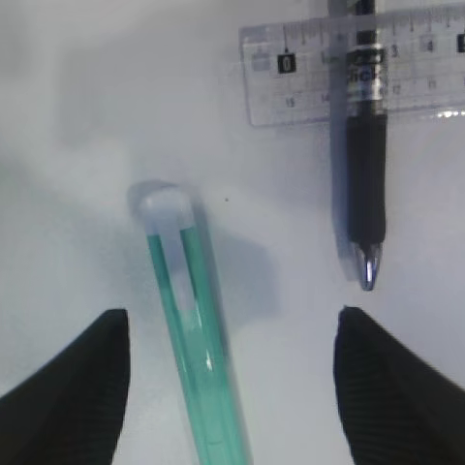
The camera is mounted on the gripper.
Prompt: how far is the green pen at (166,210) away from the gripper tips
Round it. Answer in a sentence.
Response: Right now, the green pen at (166,210) is 5 centimeters from the gripper tips.

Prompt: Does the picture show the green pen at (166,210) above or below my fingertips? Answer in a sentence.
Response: In the picture, the green pen at (166,210) is above the fingertips.

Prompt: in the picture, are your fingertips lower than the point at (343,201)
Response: Yes.

